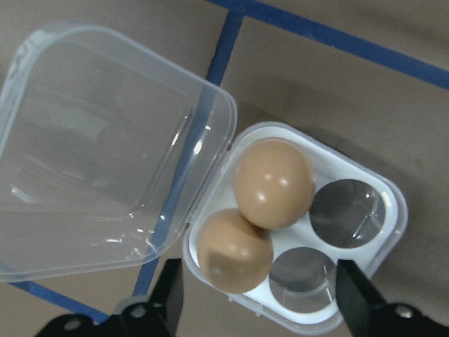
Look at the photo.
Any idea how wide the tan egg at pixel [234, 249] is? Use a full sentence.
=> To grasp the tan egg at pixel [234, 249], the gripper must open about 0.042 meters.
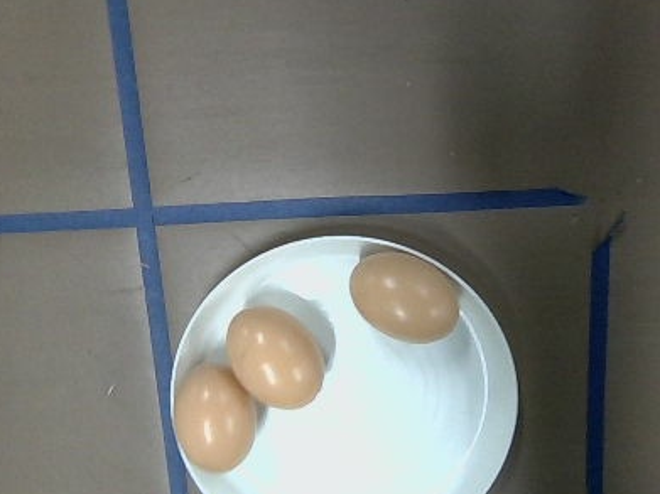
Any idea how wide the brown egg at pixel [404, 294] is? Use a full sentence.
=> To grasp the brown egg at pixel [404, 294], the gripper must open about 0.056 meters.
